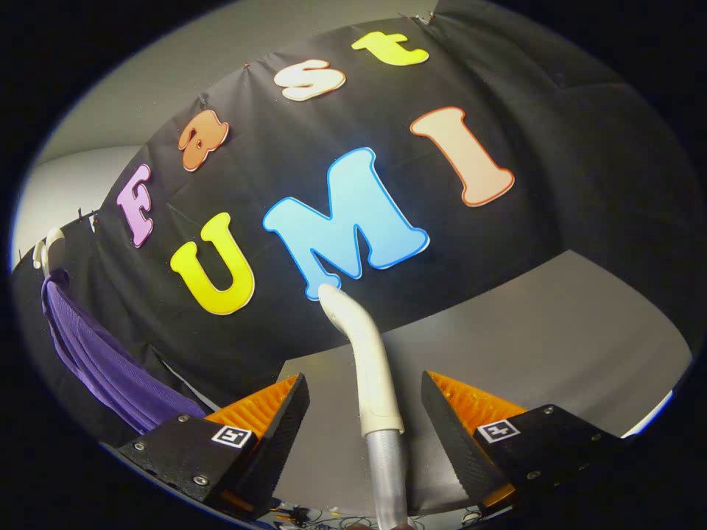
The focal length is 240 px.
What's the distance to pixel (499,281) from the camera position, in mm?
543mm.
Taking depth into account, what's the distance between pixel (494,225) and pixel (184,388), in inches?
48.1in.
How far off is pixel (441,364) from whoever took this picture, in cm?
22.6cm.
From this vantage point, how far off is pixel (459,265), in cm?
55.2cm.
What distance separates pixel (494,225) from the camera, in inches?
20.4in.
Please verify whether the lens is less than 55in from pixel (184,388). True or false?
True.
